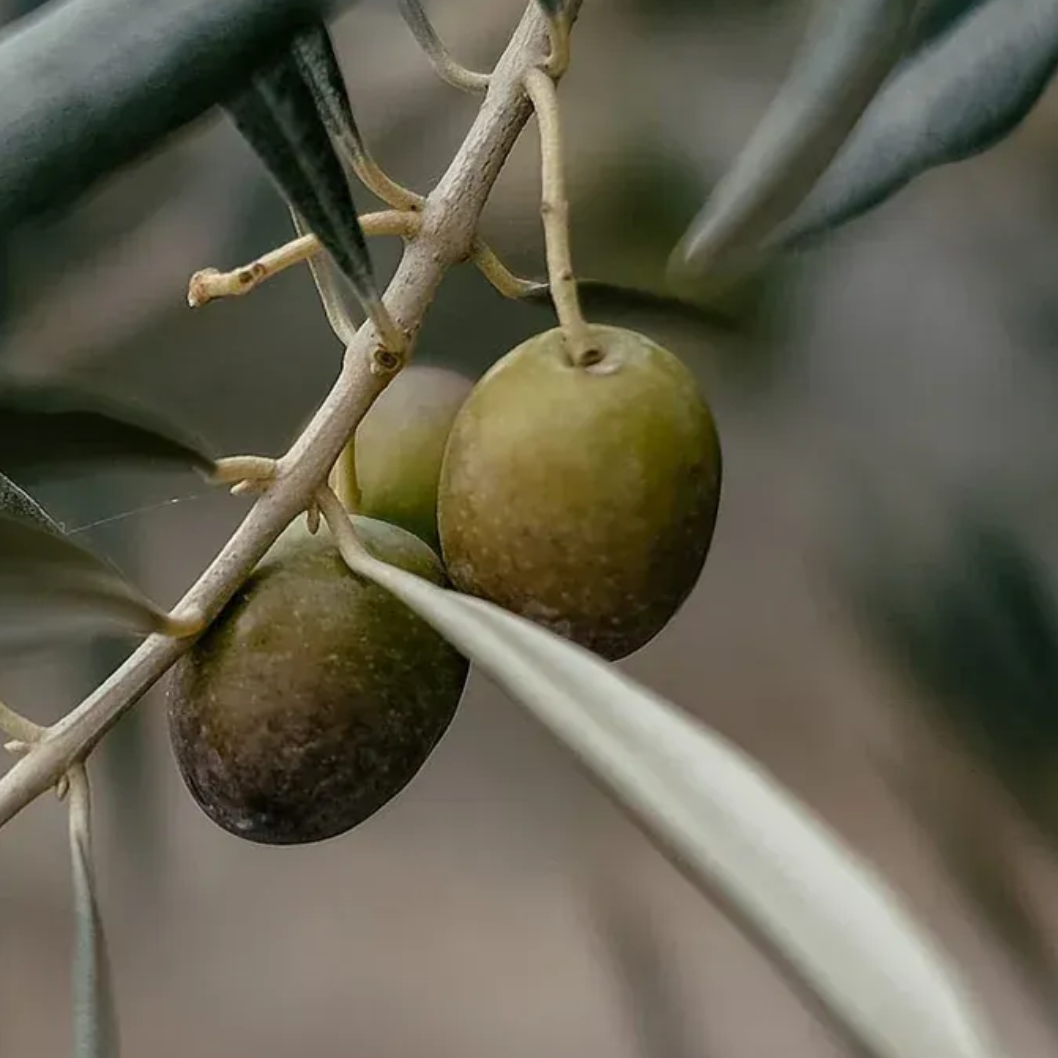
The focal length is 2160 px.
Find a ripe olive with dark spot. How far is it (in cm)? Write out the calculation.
Pixel: (582, 488)
Edge pixels: (574, 642), (592, 327)
Span in pixels = √((592 − 574)² + (642 − 327)²) = 316 px
True span ≈ 2.1 cm
Distance = focal length × true span / span in pixels = 2160 × 2.1 / 316 = 14.4 cm
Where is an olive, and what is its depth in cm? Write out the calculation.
Pixel: (312, 692)
Edge pixels: (229, 831), (409, 533)
Span in pixels = √((409 − 229)² + (831 − 533)²) = 348 px
True span ≈ 2.3 cm
Distance = focal length × true span / span in pixels = 2160 × 2.3 / 348 = 14.3 cm
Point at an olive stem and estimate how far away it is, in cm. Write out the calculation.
Pixel: (560, 223)
Edge pixels: (536, 71), (579, 366)
Span in pixels = √((579 − 536)² + (366 − 71)²) = 298 px
True span ≈ 2.0 cm
Distance = focal length × true span / span in pixels = 2160 × 2.0 / 298 = 14.5 cm
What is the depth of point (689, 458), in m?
0.144
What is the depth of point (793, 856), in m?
0.102
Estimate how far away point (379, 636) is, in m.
0.144
